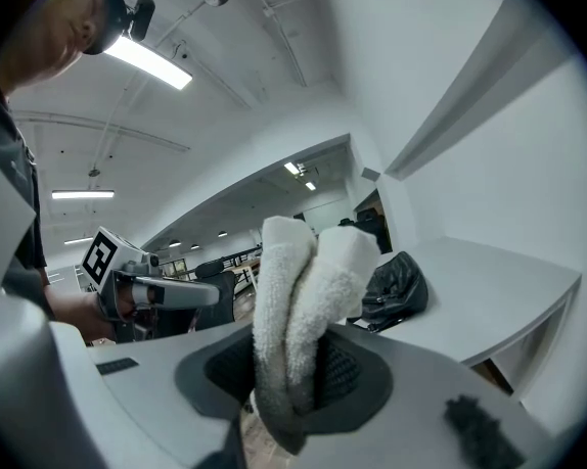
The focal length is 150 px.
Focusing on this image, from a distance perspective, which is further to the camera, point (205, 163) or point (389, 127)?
point (205, 163)

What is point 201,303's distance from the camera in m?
0.15

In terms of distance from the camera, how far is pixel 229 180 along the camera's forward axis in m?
2.36

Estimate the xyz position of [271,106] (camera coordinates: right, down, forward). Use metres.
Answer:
(-0.325, -1.996, 2.022)

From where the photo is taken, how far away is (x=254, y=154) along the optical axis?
2.19 meters

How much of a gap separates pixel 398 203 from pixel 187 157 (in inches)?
147.13

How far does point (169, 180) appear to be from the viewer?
2.87 m

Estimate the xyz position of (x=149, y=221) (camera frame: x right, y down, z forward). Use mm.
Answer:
(-3951, -426, 3310)

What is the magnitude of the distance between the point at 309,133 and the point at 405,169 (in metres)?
1.30

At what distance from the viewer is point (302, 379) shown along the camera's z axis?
0.06 meters

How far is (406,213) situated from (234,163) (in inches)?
99.35

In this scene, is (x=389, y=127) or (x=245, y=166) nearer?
(x=389, y=127)

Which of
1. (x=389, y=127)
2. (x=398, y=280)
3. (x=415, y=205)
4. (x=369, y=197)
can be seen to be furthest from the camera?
(x=369, y=197)

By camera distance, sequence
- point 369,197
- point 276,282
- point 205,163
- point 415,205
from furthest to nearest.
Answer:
point 369,197, point 205,163, point 415,205, point 276,282

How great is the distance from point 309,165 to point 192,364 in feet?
14.70

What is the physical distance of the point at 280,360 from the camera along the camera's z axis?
6.4cm

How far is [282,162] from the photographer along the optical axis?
7.155 feet

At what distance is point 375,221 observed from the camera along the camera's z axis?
2.33 metres

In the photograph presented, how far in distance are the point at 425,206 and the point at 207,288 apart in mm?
1665

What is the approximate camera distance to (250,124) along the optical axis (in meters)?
2.17

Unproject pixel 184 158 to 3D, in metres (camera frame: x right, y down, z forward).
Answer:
(-2.265, -1.626, 2.668)

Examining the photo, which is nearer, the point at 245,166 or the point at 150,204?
the point at 245,166

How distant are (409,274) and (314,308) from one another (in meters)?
0.48
